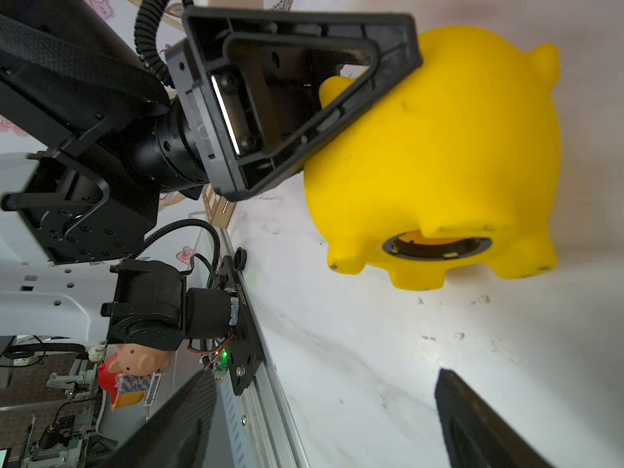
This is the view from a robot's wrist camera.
The off-center distance of the yellow piggy bank at <448, 147> from the gripper centerline is 3.8cm to the right.
The gripper's vertical error to the yellow piggy bank at <448, 147>, expressed in its own frame, is 7.2cm up.
Measured along the approach axis, the fingertips are short of the yellow piggy bank at <448, 147> by 2.4cm.
